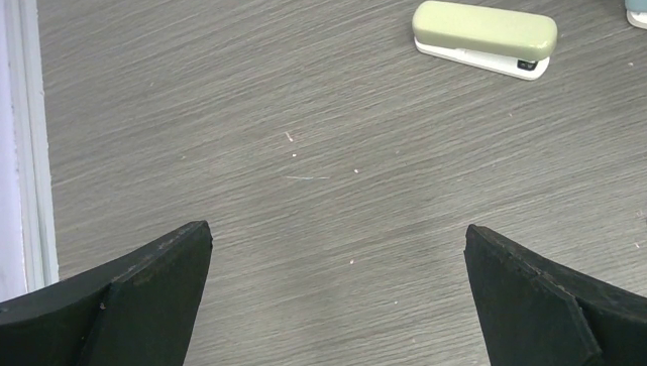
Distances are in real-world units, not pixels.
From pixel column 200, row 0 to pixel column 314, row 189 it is 9 inches.
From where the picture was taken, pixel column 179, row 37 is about 17 inches away.
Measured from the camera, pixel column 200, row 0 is 17 inches away.
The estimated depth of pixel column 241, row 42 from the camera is 16 inches.
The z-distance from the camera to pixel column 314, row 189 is 14 inches.
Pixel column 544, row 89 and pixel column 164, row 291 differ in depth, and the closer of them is pixel column 164, row 291.
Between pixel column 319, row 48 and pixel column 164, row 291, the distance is 12 inches.
